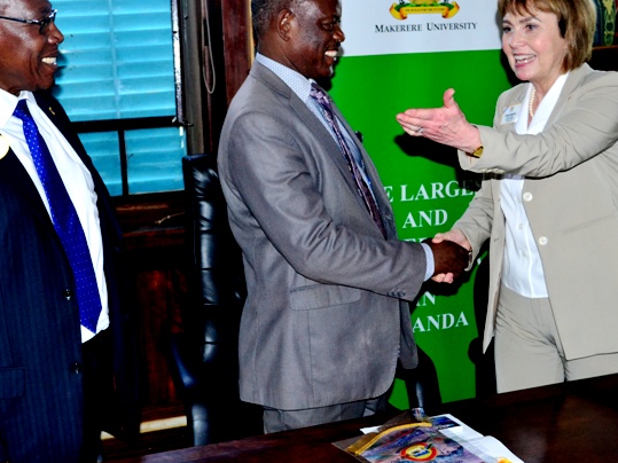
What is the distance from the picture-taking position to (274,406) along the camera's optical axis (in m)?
2.23

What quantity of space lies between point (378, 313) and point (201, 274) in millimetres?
540

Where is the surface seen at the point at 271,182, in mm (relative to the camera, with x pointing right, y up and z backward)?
(-96, 123, -2121)

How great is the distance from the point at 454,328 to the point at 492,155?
1.40 metres

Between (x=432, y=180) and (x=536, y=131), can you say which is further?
(x=432, y=180)

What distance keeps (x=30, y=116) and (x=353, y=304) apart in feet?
3.13

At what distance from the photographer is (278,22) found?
7.63 feet

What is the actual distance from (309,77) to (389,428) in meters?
1.06

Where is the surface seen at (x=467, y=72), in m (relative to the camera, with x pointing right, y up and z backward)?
(0.64, 0.64, -3.41)

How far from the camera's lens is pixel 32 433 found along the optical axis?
1854mm

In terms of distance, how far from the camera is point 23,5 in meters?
1.92

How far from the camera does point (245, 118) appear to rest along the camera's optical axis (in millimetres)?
2160

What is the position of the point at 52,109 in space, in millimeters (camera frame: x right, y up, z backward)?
(-683, 325, -2210)

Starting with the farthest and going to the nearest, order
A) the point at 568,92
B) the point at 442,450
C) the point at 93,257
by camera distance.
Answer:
the point at 568,92 → the point at 93,257 → the point at 442,450

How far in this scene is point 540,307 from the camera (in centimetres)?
238

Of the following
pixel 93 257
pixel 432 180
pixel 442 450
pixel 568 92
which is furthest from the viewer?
pixel 432 180

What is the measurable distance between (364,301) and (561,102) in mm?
802

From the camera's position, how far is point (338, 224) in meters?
2.21

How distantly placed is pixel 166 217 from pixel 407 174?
1.05 metres

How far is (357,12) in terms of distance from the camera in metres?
3.21

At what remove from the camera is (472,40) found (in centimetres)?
339

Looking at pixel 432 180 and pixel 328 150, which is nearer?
pixel 328 150

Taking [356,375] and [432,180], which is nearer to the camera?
[356,375]
